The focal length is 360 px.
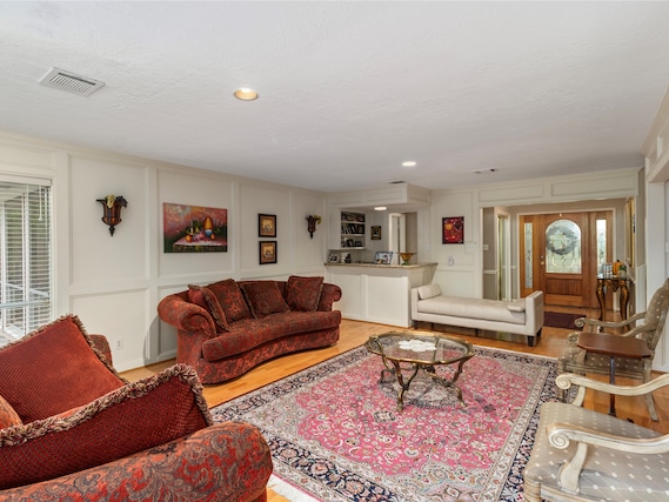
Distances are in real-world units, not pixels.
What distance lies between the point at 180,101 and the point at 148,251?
2117mm

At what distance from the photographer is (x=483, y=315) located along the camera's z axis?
4.83m

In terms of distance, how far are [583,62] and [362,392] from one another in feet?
8.93

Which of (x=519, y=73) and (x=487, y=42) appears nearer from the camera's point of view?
(x=487, y=42)

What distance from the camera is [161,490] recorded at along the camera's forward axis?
0.84 meters

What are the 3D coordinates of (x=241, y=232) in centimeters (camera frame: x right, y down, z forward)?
(-128, -26, 490)

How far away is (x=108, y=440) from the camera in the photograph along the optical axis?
2.86ft

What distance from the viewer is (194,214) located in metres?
4.30

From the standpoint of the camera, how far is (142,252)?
151 inches

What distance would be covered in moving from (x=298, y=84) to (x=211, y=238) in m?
2.86

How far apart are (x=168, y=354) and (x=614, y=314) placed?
757 centimetres

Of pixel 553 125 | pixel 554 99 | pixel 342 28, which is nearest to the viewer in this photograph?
pixel 342 28

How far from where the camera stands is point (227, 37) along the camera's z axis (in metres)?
1.59

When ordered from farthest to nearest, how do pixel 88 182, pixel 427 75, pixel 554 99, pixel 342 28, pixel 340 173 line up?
1. pixel 340 173
2. pixel 88 182
3. pixel 554 99
4. pixel 427 75
5. pixel 342 28

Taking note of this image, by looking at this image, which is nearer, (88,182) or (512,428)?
(512,428)

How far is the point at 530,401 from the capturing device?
2934mm

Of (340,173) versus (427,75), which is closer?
(427,75)

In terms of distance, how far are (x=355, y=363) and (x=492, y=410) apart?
1463 mm

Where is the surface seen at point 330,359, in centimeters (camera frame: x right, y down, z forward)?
(-4, 122, 405)

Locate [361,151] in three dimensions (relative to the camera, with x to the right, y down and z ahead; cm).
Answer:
(26, -100, 358)

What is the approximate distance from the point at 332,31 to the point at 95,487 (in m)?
1.75

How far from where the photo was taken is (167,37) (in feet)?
5.18

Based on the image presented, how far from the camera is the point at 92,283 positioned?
11.3ft
